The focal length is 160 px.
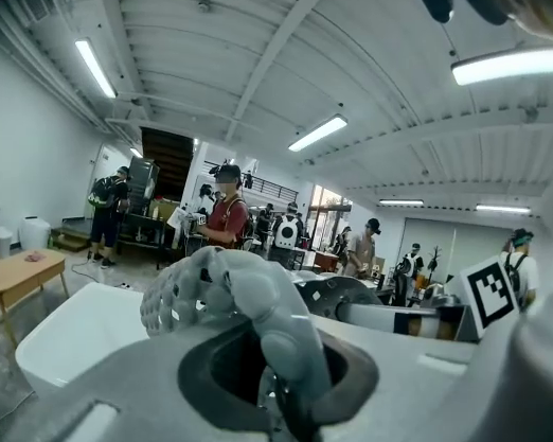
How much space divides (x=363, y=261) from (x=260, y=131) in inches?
108.21

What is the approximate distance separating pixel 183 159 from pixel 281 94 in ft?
8.978

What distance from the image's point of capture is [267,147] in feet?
10.832

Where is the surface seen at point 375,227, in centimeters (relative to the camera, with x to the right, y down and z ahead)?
(138.4, 7.2, 204.4)

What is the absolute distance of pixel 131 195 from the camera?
242.3 centimetres

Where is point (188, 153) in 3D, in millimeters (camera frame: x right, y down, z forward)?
(-2011, -1589, 3276)

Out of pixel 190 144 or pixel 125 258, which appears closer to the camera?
pixel 125 258

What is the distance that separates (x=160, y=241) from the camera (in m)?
2.430

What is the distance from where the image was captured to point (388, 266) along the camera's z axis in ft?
15.313

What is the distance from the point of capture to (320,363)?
5.9 centimetres

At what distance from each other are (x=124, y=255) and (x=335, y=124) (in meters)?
3.835

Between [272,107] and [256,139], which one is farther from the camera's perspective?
[256,139]

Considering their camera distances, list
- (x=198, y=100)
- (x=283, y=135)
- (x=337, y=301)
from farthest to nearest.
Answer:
(x=283, y=135), (x=198, y=100), (x=337, y=301)

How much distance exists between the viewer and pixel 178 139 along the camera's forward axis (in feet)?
9.798

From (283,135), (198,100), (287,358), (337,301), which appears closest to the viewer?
(287,358)

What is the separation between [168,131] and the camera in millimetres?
2674

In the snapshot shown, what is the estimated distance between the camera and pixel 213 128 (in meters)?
2.803

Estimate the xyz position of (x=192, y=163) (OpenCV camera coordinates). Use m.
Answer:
(-1.692, -1.184, 2.950)

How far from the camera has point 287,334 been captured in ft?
0.215

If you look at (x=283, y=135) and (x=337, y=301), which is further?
(x=283, y=135)

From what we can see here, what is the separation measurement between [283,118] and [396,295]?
111.63 inches

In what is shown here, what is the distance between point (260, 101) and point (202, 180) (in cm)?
281.3

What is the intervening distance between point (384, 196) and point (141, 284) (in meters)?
5.542
